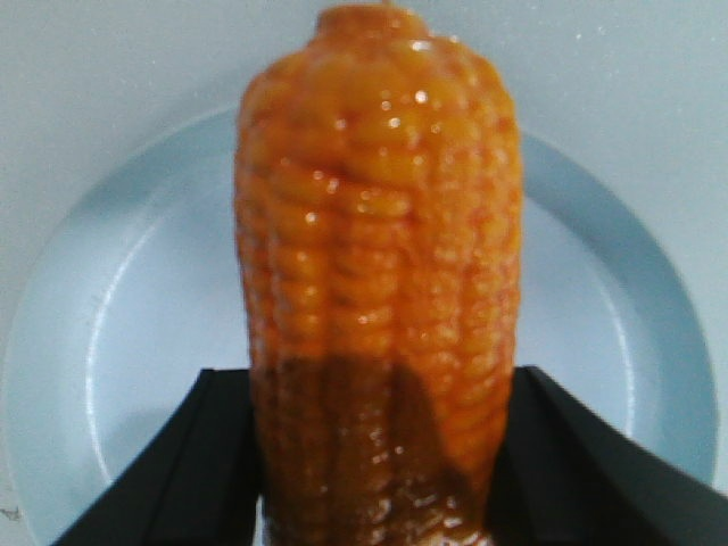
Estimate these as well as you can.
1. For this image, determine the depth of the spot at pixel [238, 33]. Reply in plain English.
Looks like 0.148 m.
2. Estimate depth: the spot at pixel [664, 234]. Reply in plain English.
Somewhere near 0.152 m.
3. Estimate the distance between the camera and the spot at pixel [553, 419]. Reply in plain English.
The spot at pixel [553, 419] sits about 0.090 m away.
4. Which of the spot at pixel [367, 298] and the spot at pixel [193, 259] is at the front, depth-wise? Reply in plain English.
The spot at pixel [367, 298], I think.
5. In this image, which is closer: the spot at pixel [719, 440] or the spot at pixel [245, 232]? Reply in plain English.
That's the spot at pixel [245, 232].
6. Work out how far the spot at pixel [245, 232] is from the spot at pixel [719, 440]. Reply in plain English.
Roughly 0.153 m.
